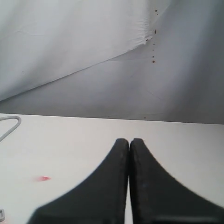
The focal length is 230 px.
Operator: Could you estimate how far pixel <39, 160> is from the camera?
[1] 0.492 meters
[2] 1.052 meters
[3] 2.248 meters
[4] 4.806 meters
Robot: 1
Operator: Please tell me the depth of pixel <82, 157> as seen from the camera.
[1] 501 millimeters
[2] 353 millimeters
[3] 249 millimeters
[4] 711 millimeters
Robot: 1
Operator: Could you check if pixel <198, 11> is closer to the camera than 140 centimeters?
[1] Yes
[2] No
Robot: 1
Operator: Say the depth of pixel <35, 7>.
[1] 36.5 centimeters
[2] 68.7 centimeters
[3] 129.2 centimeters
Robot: 2
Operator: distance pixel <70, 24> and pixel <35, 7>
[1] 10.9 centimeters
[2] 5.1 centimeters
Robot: 1
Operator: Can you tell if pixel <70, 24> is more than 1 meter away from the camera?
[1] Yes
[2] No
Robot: 2
